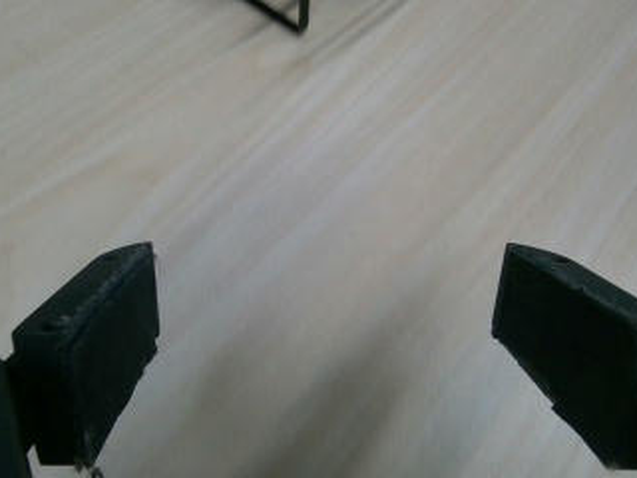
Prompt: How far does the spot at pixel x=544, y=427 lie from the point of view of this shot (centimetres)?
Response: approximately 12.9 centimetres

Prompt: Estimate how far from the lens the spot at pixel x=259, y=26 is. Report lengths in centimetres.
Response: approximately 19.0 centimetres

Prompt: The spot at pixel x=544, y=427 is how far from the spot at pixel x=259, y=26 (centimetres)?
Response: approximately 18.5 centimetres

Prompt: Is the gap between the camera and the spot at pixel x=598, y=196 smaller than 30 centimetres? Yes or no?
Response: yes

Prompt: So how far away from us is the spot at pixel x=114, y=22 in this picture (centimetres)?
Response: approximately 18.4 centimetres

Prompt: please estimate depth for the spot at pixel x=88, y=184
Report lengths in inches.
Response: approximately 5.9 inches

